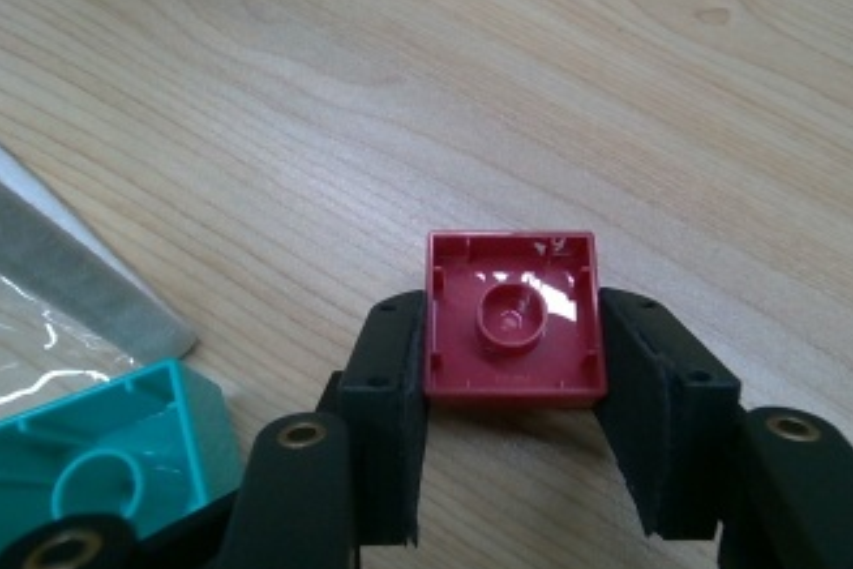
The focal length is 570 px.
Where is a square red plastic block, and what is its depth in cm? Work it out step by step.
Location: (512, 283)
Edge pixels: (516, 233), (516, 405)
Span in the image = 405 − 233 = 172 px
True span ≈ 2.7 cm
Depth = focal length × true span / span in the image = 570 × 2.7 / 172 = 8.9 cm
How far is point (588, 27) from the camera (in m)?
0.15
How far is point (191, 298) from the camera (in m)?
0.12
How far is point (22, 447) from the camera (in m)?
0.09
